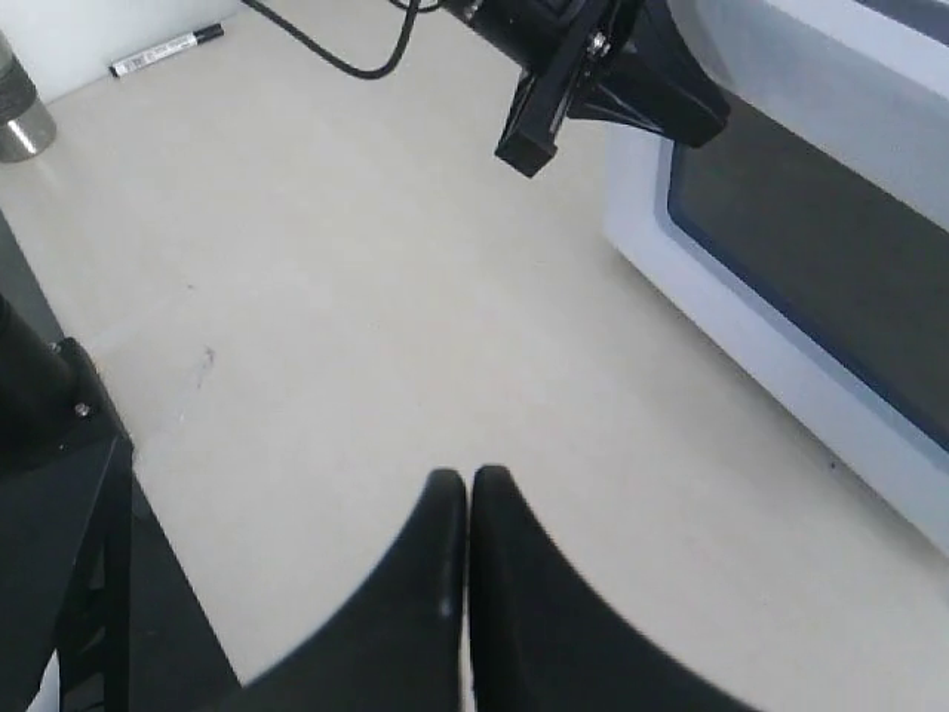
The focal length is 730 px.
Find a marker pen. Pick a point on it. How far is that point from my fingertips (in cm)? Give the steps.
Where the fingertips would meet: pixel (469, 520), depth ≈ 12.0 cm
Marker pen: pixel (168, 49), depth ≈ 87.7 cm
Forward = object depth - fingertip depth = 87.7 - 12.0 = 75.7 cm
Right of the fingertips ≈ -36.1 cm
Down from the fingertips ≈ -36.1 cm
Straight-line distance = sqrt(forward^2 + right^2 + down^2) = sqrt(75.7^2 + (-36.1)^2 + (-36.1)^2) = 91.3 cm
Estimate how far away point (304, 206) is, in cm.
67.9
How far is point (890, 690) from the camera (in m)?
0.378
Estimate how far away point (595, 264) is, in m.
0.583
